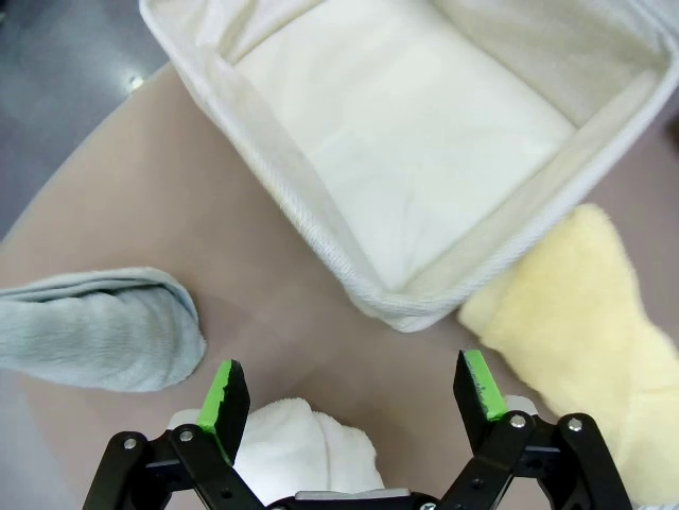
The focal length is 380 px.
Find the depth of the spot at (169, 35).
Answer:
Approximately 0.178m.
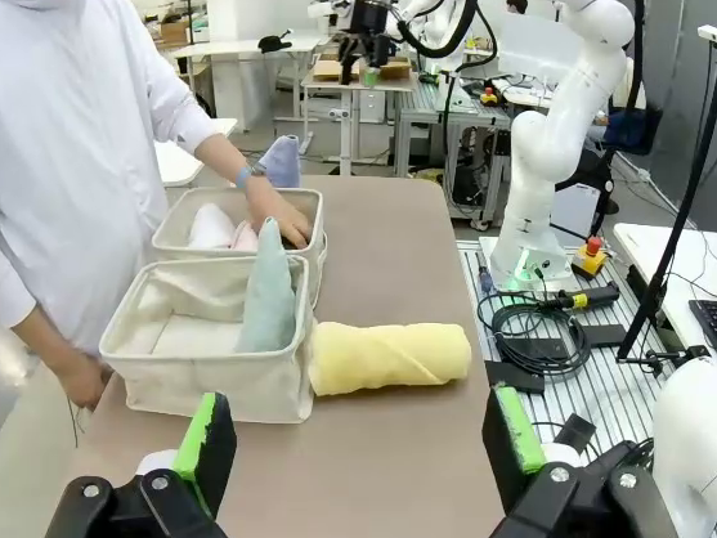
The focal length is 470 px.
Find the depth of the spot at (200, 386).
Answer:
Approximately 0.572m.
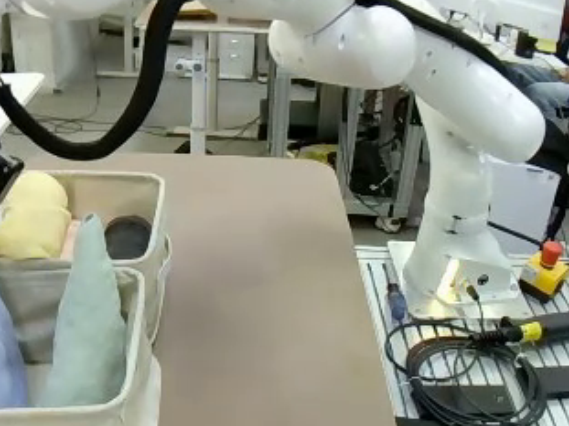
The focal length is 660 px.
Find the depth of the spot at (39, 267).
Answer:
Approximately 0.691m.
